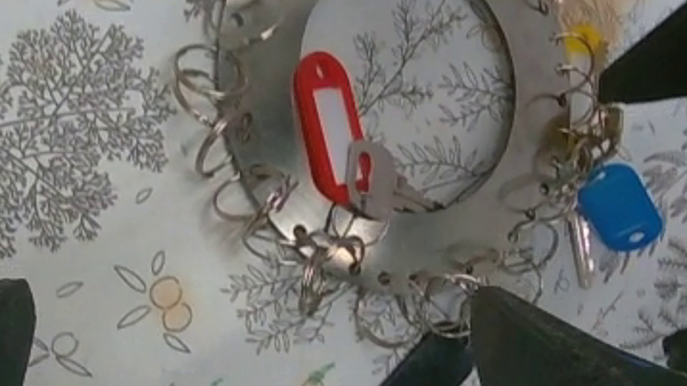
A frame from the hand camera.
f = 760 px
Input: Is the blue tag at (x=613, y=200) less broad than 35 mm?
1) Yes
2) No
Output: 1
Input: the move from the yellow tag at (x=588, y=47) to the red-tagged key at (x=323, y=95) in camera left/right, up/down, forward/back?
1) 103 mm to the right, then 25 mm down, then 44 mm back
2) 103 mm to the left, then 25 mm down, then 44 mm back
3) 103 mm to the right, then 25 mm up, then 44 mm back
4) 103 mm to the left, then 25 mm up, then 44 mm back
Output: 2
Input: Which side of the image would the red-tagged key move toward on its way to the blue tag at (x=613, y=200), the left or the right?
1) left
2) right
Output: 2
